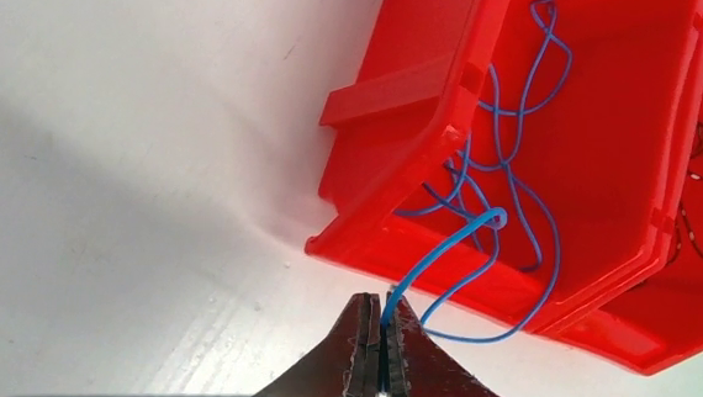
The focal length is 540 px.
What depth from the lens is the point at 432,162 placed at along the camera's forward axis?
6.06 inches

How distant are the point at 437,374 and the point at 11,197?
13.4 cm

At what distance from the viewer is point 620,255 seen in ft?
0.685

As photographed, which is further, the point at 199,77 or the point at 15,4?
the point at 199,77

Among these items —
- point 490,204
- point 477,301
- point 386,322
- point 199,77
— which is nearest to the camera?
point 386,322

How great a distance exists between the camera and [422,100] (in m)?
0.158

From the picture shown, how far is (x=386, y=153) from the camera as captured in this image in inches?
6.89

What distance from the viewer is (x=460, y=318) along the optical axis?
25.1 cm

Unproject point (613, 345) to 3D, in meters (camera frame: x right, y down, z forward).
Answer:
(0.138, 0.077, 0.266)

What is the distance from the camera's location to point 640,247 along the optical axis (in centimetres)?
20.3

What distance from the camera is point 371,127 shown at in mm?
189

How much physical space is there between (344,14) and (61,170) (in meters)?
0.120

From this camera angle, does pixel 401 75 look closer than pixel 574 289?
Yes

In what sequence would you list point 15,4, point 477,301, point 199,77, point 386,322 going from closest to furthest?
point 386,322 → point 15,4 → point 199,77 → point 477,301

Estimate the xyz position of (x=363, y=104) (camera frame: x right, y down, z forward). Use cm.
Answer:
(0.4, -3.2, 18.9)

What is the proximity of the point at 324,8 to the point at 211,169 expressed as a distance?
80 mm

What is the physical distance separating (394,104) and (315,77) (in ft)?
0.172

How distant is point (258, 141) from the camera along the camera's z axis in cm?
19.9

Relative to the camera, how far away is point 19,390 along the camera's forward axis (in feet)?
0.508

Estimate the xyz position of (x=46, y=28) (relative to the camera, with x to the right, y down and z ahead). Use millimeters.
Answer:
(-87, -48, 164)

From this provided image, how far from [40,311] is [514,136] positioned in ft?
0.709

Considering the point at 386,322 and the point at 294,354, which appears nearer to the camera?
the point at 386,322
